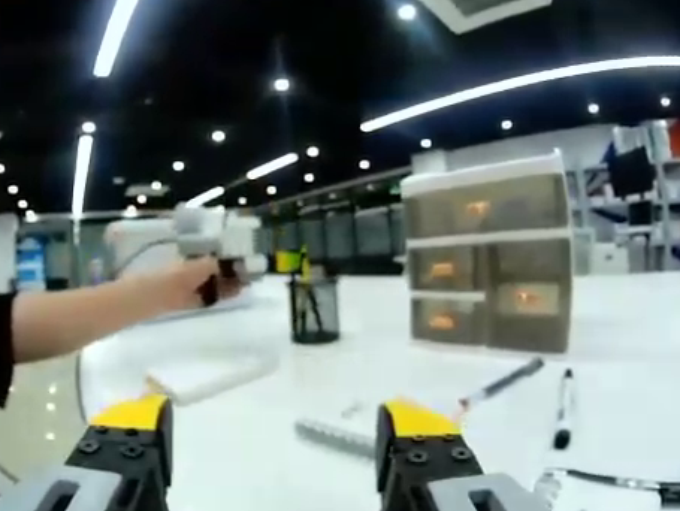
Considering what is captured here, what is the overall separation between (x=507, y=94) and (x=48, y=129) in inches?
239.60

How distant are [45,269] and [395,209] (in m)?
6.529

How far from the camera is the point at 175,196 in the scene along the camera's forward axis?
512.8 centimetres

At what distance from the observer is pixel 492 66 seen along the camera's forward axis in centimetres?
285.1

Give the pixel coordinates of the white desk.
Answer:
(649,365)

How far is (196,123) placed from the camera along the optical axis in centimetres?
355.5

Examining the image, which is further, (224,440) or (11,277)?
(11,277)

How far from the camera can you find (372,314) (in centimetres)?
66.7

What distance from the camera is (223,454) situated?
18.7cm

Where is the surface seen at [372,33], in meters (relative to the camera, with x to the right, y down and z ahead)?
(0.407, -2.037, 2.417)

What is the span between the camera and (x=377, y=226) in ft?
18.080

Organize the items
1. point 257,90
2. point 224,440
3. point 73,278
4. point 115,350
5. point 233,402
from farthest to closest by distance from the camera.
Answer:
point 73,278, point 257,90, point 115,350, point 233,402, point 224,440

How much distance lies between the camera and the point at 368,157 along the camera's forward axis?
5.507m

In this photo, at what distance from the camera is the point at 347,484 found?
159 millimetres

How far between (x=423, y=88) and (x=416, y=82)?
174 mm

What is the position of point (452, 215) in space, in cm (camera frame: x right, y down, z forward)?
(14.3, -4.9, 38.3)

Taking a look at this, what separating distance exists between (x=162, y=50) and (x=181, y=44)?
0.646 ft

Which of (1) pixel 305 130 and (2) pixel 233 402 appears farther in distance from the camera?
(1) pixel 305 130
